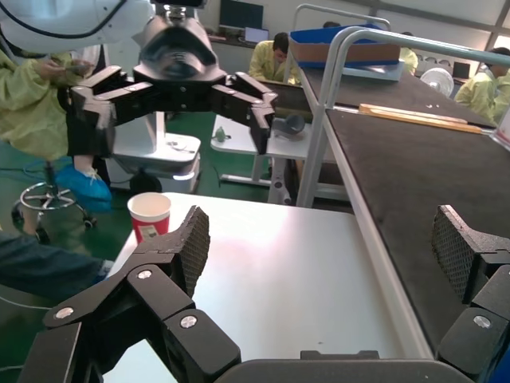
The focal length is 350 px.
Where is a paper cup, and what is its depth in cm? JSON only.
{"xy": [149, 205], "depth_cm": 70.8}
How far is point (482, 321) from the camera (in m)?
0.080
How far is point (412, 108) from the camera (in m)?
1.233
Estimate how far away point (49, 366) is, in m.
0.070
